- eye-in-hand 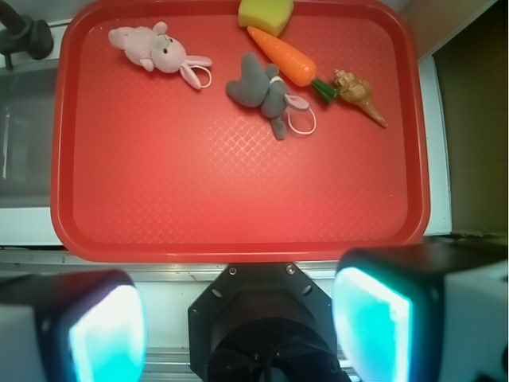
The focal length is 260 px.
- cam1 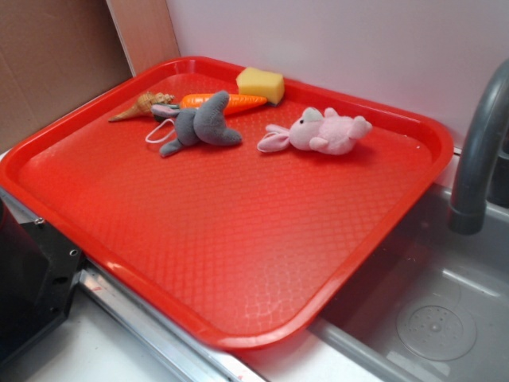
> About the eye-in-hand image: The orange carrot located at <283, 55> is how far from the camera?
Roughly 27.0 cm from the viewpoint.
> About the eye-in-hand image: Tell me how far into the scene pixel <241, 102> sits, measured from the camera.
I'd say 27.1 cm.
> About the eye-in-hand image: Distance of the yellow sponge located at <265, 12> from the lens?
It's roughly 26.8 cm from the lens.
